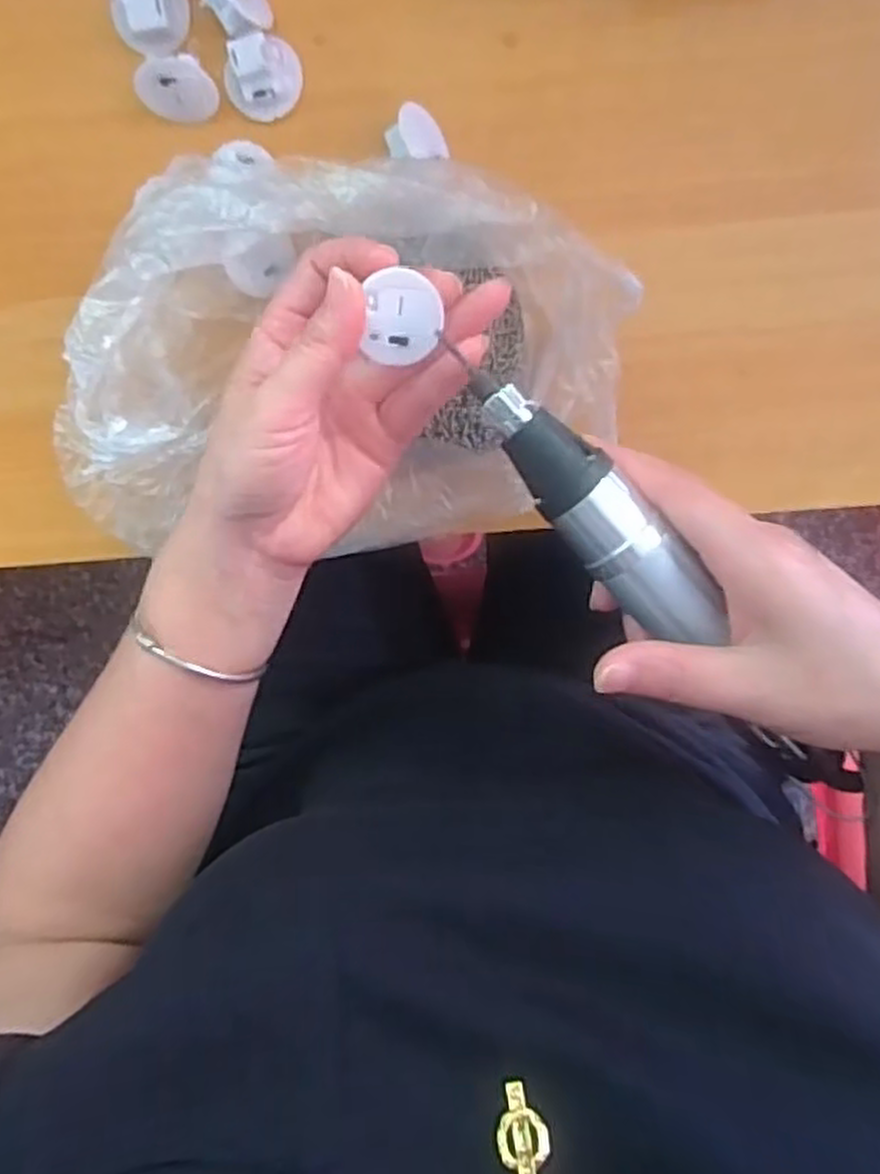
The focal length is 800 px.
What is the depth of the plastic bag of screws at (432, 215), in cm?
33.7
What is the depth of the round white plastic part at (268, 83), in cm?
32.9
